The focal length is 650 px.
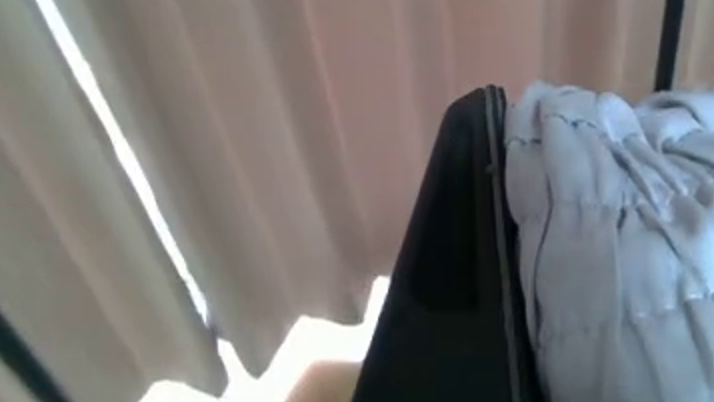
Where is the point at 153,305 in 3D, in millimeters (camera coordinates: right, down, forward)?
(-295, 149, 1044)

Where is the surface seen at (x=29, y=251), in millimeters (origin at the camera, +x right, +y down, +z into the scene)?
(-419, 61, 934)

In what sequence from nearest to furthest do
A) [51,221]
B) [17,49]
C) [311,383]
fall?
1. [17,49]
2. [51,221]
3. [311,383]

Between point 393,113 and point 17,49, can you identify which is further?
point 393,113

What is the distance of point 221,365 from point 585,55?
799 millimetres

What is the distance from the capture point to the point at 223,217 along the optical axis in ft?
3.264

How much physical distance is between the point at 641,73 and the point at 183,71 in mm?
754

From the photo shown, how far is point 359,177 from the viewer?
1.030m

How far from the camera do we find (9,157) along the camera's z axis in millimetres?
850

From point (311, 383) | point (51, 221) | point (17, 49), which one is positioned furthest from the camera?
point (311, 383)

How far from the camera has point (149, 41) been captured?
2.604 ft

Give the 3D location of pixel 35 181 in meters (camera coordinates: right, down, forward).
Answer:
(-0.392, -0.029, 0.880)

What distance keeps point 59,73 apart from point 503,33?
1.884 ft

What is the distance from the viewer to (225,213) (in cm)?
99.2

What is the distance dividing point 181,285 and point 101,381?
229mm

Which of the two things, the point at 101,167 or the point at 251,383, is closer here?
the point at 101,167

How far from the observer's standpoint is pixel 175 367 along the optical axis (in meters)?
1.157

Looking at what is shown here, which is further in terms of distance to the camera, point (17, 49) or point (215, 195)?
point (215, 195)

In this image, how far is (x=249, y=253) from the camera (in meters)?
1.057

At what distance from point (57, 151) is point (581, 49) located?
75.5 centimetres

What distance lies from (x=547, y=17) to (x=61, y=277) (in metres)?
0.783

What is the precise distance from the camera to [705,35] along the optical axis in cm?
106.6

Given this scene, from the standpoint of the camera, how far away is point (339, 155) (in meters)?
0.989
